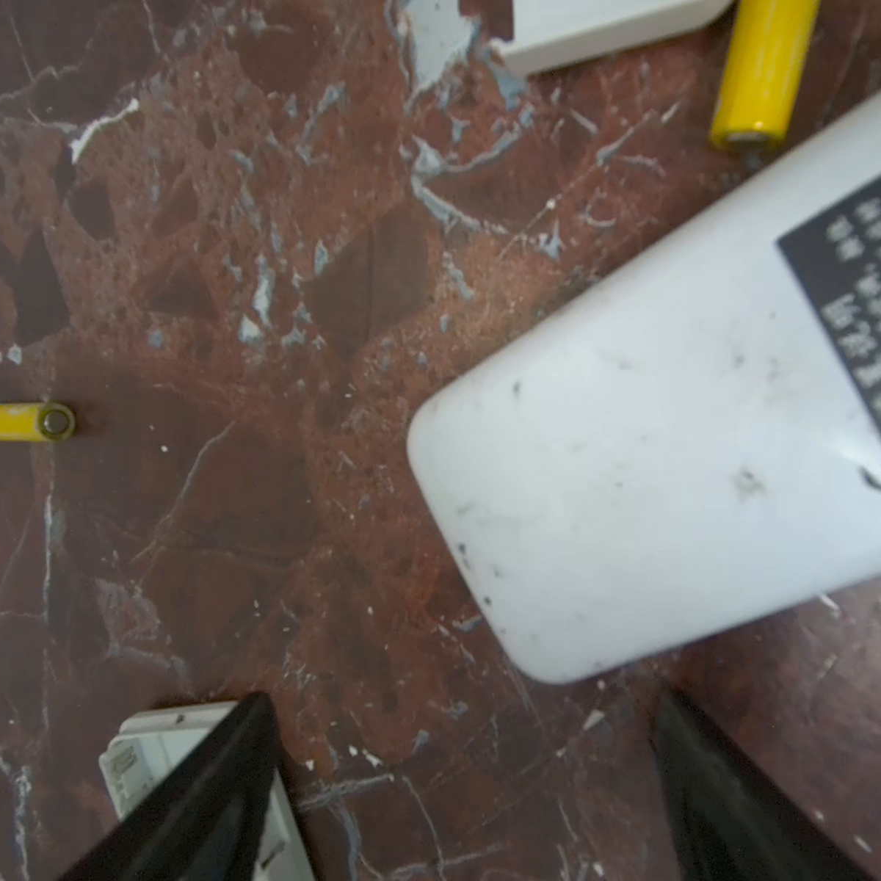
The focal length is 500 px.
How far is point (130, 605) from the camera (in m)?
0.148
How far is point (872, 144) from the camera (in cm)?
6.0
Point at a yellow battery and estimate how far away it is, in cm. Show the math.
Pixel: (771, 38)
Edges: (726, 64), (799, 80)
Apparent size = sqrt((799 - 726)^2 + (80 - 64)^2) = 75 px
Actual size ≈ 1.0 cm
Depth = focal length * actual size / apparent size = 500 * 1.0 / 75 = 6.7 cm
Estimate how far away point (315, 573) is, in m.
0.122
